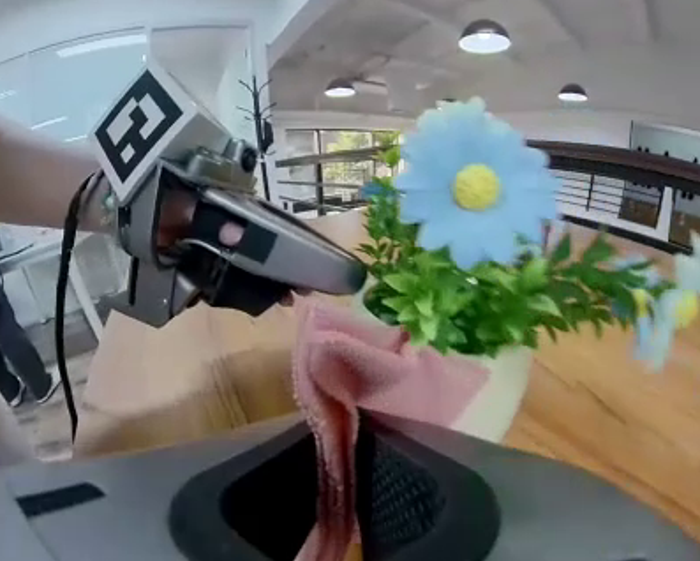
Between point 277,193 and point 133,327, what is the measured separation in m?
2.461

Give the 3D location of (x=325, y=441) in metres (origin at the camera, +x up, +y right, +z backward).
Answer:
(-0.058, -0.009, -0.087)

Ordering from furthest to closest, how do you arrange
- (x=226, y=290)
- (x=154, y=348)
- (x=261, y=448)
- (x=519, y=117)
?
(x=519, y=117) > (x=154, y=348) > (x=226, y=290) > (x=261, y=448)

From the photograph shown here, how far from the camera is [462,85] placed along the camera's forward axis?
4.778 metres

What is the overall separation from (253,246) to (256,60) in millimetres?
2827

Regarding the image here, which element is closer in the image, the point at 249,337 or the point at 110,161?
the point at 110,161

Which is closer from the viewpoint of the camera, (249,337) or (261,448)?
(261,448)

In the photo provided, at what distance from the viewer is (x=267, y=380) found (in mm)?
208

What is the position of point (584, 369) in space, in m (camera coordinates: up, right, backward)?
(-0.078, 0.206, -0.185)

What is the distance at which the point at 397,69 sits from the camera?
443.8cm

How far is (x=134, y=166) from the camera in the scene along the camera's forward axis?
0.375 ft

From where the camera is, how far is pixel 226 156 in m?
0.157

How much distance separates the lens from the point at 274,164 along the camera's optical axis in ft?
7.914

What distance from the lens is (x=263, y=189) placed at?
237.0 cm

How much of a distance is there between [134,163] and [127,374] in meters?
0.208

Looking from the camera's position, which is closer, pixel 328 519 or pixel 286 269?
pixel 328 519

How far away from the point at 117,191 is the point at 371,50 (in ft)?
18.566

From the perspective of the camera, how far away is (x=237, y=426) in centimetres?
16.8

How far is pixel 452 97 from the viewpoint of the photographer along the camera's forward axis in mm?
5017

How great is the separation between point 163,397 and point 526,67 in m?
6.451

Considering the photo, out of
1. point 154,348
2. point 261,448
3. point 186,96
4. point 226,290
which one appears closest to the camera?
point 261,448

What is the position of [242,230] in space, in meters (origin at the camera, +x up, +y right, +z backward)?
(0.026, -0.056, -0.133)

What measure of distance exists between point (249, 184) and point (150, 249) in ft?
0.269
